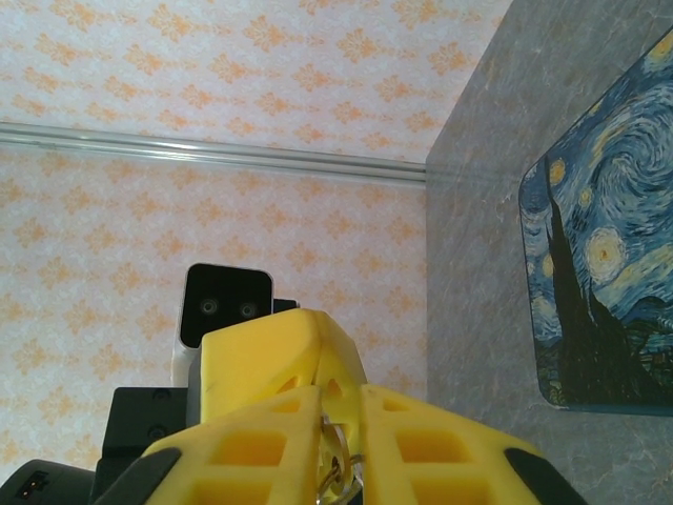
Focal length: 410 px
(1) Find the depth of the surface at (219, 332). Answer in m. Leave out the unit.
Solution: 0.119
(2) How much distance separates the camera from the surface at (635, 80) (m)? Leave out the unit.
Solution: 0.157
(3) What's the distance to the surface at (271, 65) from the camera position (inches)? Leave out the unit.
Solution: 23.5
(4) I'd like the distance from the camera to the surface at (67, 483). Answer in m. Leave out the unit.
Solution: 0.186
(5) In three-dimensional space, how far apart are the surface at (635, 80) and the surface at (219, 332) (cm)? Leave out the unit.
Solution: 17.8
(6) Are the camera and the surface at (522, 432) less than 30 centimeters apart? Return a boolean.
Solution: False
